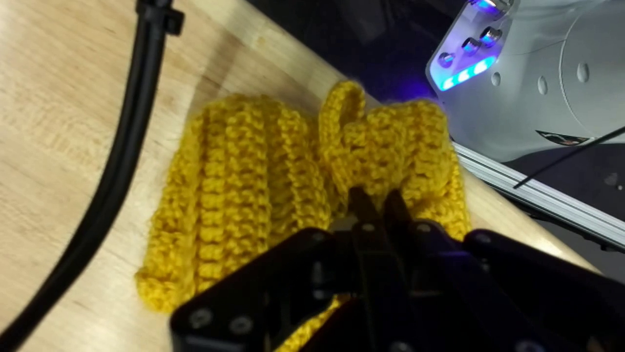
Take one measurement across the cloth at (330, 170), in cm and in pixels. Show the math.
True size ~ 14.6 cm
Endpoints: (152, 215), (450, 140)
Size in pixels = sqrt((450 - 152)**2 + (215 - 140)**2) = 307 px
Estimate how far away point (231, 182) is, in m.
0.156
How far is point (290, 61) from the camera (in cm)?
19.8
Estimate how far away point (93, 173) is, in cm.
18.3
